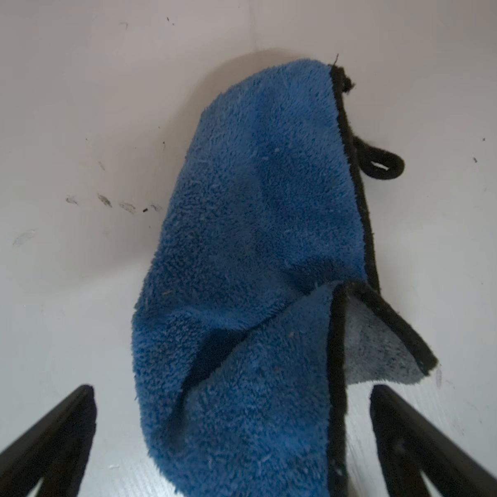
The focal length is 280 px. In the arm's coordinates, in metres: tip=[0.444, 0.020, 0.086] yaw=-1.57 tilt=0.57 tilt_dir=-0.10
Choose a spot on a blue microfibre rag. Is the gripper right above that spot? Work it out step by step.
Blue microfibre rag: pixel (264, 319)
Going straight down, the gripper lands at: (228, 377)
Gap right in the picture ≈ 0.018 m
Gap up in the picture ≈ 0.020 m
Picture right, in the arm's axes = (cos(yaw), sin(yaw)) = (cos(-1.57), sin(-1.57)) = (0.001, -1.000)
Picture up, in the arm's axes = (-sin(yaw), cos(yaw)) = (1.000, 0.001)
Move = gap right × picture right + gap up × picture up = 0.018 × (0.001, -1.000) + 0.020 × (1.000, 0.001) = (0.020, -0.018) m
Goal = tip + move = (0.444, 0.020) + (0.020, -0.018) = (0.464, 0.002) m
Distance to move = √(0.020² + (-0.018)²) = 0.027 m
Lined up (within 0.02 m)? 0.027 ≥ 0.02, so no
